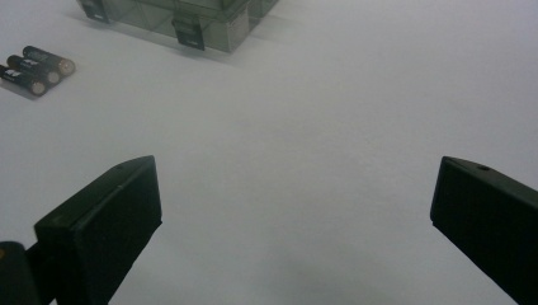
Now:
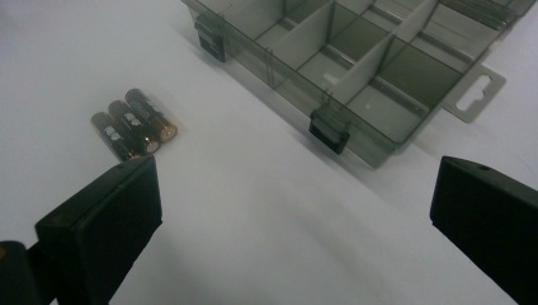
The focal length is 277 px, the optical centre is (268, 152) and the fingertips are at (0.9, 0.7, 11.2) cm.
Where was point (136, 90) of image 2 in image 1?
[31, 47]
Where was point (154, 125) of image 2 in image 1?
[51, 61]
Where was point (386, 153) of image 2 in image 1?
[223, 24]
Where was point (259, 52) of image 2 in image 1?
out of view
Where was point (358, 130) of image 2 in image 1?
[205, 18]
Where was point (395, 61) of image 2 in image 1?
out of view
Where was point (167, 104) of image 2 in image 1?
[63, 56]
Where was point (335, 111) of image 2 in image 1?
[184, 9]
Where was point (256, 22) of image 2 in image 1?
out of view
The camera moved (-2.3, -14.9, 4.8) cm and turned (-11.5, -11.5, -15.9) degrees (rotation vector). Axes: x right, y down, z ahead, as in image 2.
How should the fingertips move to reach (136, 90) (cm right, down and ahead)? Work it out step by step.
Same point in image 1: (31, 47)
Lens distortion: small
Without the rotation = (31, 47) rotated by (11.5, 11.5, 15.9) degrees = (135, -58)
Disparity in y = -58 − 90 = -148 px
Pixels from centre = -58 − 152 = -210 px
Depth = (focal length × move down − pixels from centre × move ahead) / disparity = (277 × (-14.9) − (-210) × 4.8) / (-148) = (-4127.3 − (-1008)) / (-148) = -3119.3 / (-148) = 21.1 cm
Right of the camera = (x − centre x) × depth / focal length = (136 − 268) × 21.1 / 277 = -10.1 cm
Down from the camera = (y − centre y) × depth / focal length = (90 − 152) × 21.1 / 277 = -4.7 cm
Offset = (right, down, depth) − fingertips = (-10.1, -4.7, 21.1) − (0.9, 0.7, 11.2) = (-11.0, -5.4, 9.9) cm
Would closing now pinch that exact spot? no
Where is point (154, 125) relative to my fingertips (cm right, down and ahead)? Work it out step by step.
Same point in image 1: (51, 61)
Lens distortion: small
Without the rotation = (51, 61) rotated by (11.5, 11.5, 15.9) degrees = (150, -40)
Disparity in y = -40 − 125 = -165 px
Pixels from centre = -40 − 152 = -192 px
Depth = (focal length × move down − pixels from centre × move ahead) / disparity = (277 × (-14.9) − (-192) × 4.8) / (-165) = (-4127.3 − (-921.6)) / (-165) = -3205.7 / (-165) = 19.4 cm
Right of the camera = (x − centre x) × depth / focal length = (154 − 268) × 19.4 / 277 = -8.0 cm
Down from the camera = (y − centre y) × depth / focal length = (125 − 152) × 19.4 / 277 = -1.9 cm
Offset = (right, down, depth) − fingertips = (-8.0, -1.9, 19.4) − (0.9, 0.7, 11.2) = (-8.9, -2.6, 8.2) cm
Would closing now pinch that exact spot? no
